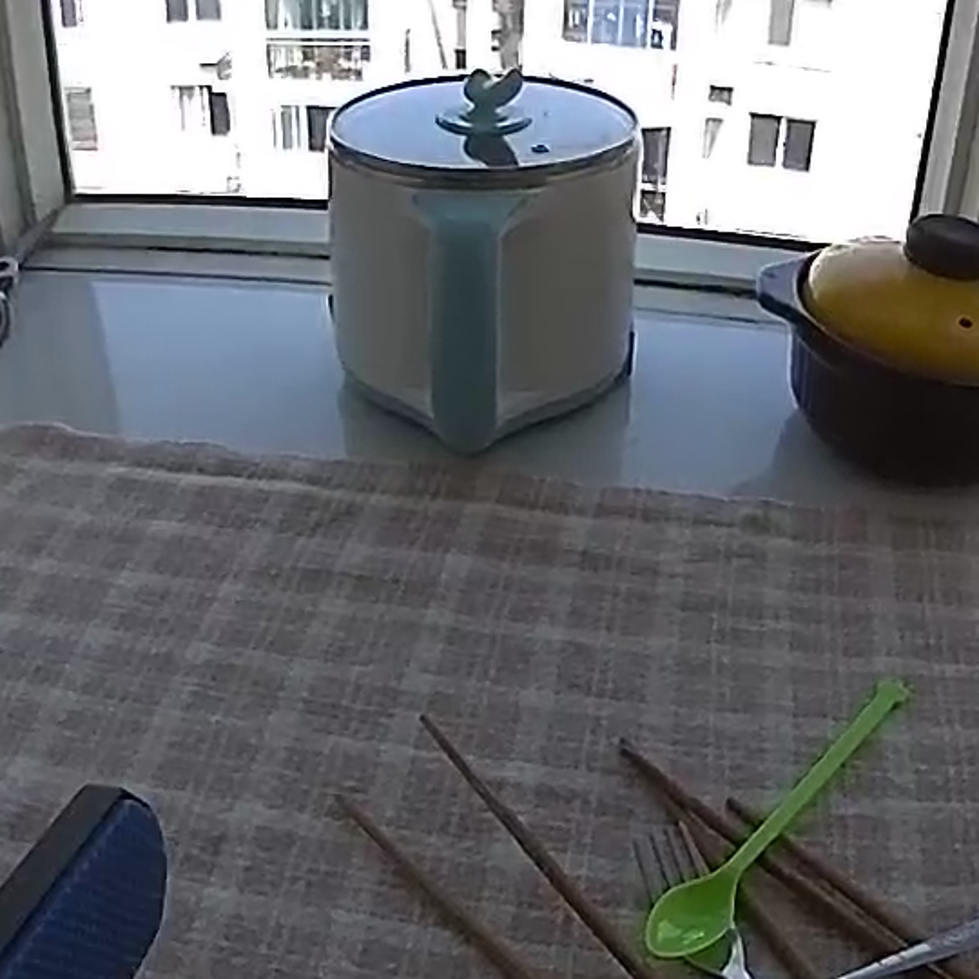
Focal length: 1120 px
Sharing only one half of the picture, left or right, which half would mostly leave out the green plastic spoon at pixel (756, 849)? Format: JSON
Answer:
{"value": "left"}
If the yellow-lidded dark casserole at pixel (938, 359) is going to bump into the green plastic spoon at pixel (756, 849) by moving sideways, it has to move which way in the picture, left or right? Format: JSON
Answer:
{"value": "left"}
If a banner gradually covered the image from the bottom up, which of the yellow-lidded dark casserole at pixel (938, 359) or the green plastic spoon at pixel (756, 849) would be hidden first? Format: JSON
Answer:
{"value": "the green plastic spoon"}
